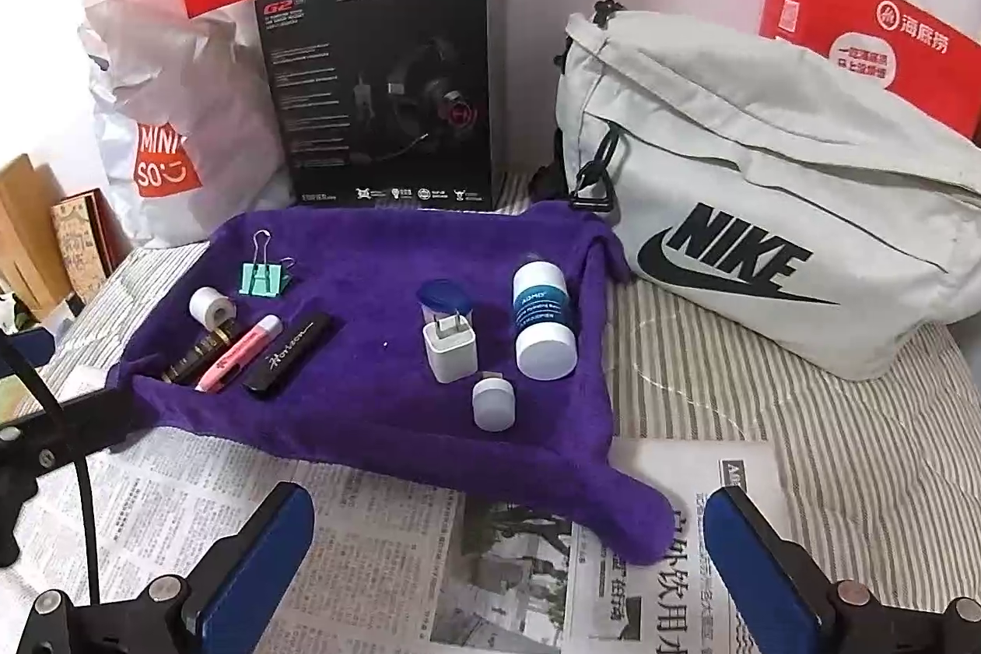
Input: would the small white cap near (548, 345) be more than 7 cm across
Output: no
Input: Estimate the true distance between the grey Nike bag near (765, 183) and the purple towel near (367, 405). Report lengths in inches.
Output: approximately 11.2 in
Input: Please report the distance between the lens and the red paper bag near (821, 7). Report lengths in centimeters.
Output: approximately 24.1 cm
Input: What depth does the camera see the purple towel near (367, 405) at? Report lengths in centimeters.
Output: approximately 28.0 cm
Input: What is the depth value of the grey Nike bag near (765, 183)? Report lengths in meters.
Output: approximately 0.260 m
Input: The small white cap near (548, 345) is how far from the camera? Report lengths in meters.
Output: approximately 0.270 m
